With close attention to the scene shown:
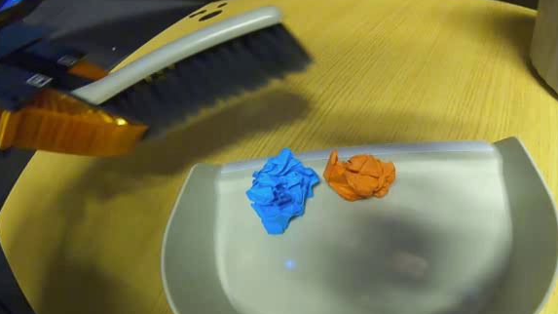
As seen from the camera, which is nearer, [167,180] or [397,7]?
[167,180]

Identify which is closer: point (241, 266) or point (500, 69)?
point (241, 266)

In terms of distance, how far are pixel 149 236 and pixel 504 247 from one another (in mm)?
241

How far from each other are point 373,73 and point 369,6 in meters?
0.202

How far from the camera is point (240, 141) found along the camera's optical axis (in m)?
0.253

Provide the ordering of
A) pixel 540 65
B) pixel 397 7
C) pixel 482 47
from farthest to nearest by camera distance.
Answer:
pixel 397 7
pixel 482 47
pixel 540 65

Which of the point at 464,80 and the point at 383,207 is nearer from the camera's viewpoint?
the point at 383,207

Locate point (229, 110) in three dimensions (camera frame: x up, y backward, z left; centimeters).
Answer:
(5.0, -28.9, 4.7)

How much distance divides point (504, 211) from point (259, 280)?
146 millimetres

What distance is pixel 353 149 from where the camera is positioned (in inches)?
7.25

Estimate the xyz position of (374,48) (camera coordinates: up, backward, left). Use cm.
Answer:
(13.1, -29.4, -8.7)

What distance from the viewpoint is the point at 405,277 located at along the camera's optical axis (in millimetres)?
134

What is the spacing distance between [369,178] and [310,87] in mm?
138

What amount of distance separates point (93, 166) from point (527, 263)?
41.3cm

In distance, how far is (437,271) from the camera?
12.9cm

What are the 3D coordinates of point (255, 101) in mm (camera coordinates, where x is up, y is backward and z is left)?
(58, -284, 23)

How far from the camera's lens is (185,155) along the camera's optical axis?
0.268 meters

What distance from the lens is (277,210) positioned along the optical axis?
0.598 feet

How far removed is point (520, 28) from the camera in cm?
27.7

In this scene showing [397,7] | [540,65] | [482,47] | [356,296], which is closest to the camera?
[356,296]

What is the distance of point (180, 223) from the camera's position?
176 millimetres

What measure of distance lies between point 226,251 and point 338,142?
0.111 meters

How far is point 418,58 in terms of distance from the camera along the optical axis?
26.4cm
